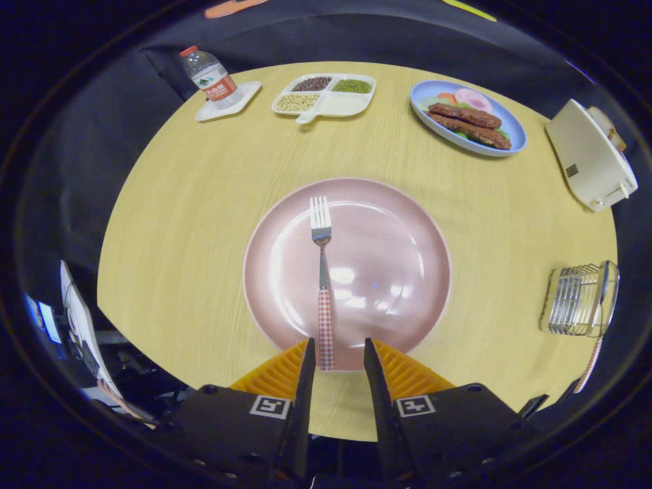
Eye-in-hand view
<question>distance camera the spot at 210,205</question>
<answer>27.2 cm.</answer>
<question>How far from the camera would you say the spot at 443,109 is?</question>
<answer>21.8 cm.</answer>
<question>Which has the larger distance to the camera, the spot at 193,125 or the spot at 433,142?</question>
<answer>The spot at 193,125.</answer>
<question>Work out how far the spot at 433,142 is from the spot at 243,390.</question>
<answer>35.6 cm.</answer>
<question>Checking: how far is the spot at 473,345 from my camera right now?</question>
<answer>18.0 cm.</answer>
